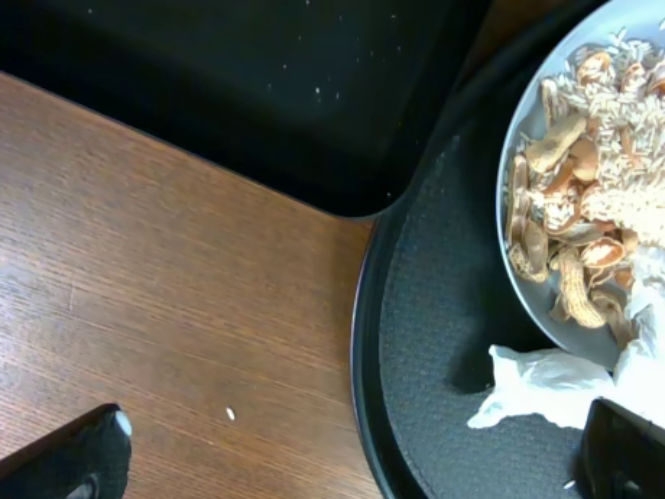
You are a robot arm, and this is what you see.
lateral/vertical alignment correction for the shallow black tray located at (x=185, y=87)
A) 7.7 cm right; 5.0 cm up B) 7.7 cm left; 5.0 cm down C) 7.7 cm right; 5.0 cm down D) 7.7 cm left; 5.0 cm up
D
